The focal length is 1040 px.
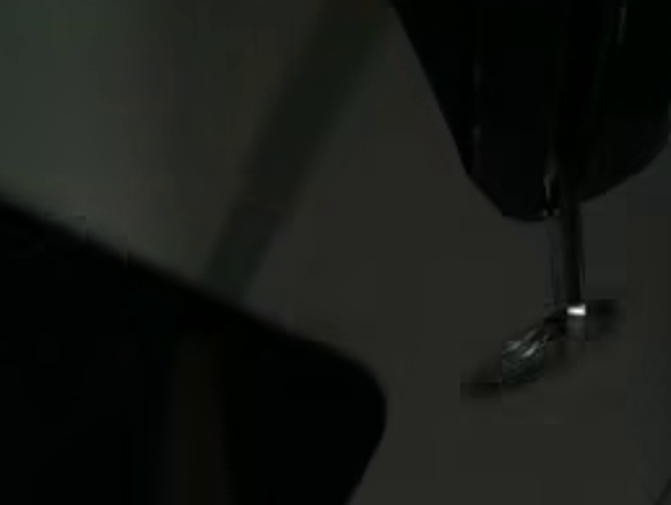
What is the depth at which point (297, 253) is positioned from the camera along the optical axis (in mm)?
729

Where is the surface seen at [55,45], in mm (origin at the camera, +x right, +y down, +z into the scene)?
(-181, -134, 714)

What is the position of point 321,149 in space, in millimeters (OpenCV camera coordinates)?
(-7, -68, 711)

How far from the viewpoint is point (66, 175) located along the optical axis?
730 mm

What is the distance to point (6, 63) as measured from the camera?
0.718 m

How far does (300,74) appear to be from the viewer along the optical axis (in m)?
0.703

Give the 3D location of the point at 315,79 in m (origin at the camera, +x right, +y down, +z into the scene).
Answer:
(-0.011, -0.114, 0.703)

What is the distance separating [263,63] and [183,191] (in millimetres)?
103

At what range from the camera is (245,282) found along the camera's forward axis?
0.736 meters

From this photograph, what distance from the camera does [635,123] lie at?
0.083 meters

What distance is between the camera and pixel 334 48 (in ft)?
2.288

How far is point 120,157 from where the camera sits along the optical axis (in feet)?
2.375

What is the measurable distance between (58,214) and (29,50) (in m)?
0.109

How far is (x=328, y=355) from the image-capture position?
742 mm

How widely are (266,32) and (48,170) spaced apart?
0.176 metres
